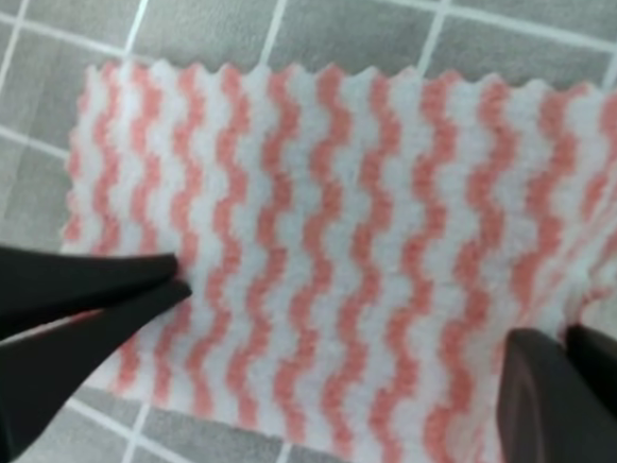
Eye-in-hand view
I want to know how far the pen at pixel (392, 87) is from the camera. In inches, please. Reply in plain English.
I don't see a pen.

Where in the image can you see the pink towel?
(352, 263)

Tell me how far into the scene the spot at pixel (544, 235) sits, measured from the camera. In inches, please. Reply in plain English.
The distance from the camera to the spot at pixel (544, 235) is 6.0 inches.

Estimate the camera's range to the spot at pixel (31, 236). In inches, please. Reply in plain English.
Seen from the camera, the spot at pixel (31, 236) lies at a depth of 9.0 inches.

